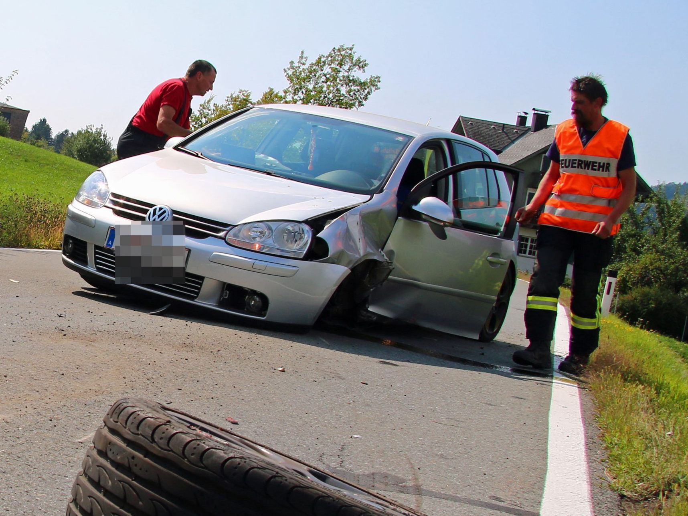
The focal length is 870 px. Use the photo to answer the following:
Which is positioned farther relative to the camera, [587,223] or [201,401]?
[587,223]

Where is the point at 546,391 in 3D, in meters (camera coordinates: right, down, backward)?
(1.29, 0.85, -5.55)

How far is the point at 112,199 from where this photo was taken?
5707 mm

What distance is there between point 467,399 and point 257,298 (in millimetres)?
1530

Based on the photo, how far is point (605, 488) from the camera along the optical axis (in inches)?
136

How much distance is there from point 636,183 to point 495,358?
166cm

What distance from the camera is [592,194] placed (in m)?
6.21

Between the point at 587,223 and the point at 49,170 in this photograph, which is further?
the point at 49,170

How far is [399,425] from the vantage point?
3934 mm

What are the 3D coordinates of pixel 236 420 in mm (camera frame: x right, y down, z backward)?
(-433, 657, -3516)

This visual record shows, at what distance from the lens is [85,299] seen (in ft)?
19.4

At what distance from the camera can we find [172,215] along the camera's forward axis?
17.8 feet

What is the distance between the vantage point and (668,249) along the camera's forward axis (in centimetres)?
4600

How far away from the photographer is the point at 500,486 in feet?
10.7

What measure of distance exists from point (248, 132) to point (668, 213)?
46277mm

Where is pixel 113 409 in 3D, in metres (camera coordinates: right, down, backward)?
(-0.51, 0.34, -1.94)

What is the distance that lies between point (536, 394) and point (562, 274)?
1.32 metres

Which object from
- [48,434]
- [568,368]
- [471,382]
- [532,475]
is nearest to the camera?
[48,434]

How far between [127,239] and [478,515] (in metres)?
3.37

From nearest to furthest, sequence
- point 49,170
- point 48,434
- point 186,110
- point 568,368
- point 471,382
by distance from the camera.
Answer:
point 48,434, point 471,382, point 568,368, point 186,110, point 49,170

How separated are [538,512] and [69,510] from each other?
1736 millimetres

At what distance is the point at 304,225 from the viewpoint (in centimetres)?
548

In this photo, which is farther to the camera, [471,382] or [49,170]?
[49,170]
